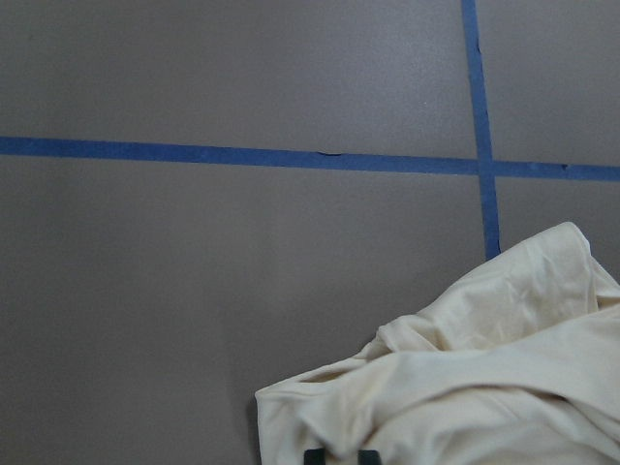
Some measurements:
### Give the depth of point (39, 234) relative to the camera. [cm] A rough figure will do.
It's roughly 23 centimeters from the lens.

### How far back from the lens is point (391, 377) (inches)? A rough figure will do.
Looks like 8 inches.

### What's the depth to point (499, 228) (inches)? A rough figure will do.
10 inches or so.

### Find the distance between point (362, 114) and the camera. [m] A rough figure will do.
Depth: 0.27 meters.

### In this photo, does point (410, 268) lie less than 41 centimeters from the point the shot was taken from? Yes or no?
Yes.

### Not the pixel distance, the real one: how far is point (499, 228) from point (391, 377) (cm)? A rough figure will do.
Somewhere around 12 centimeters.

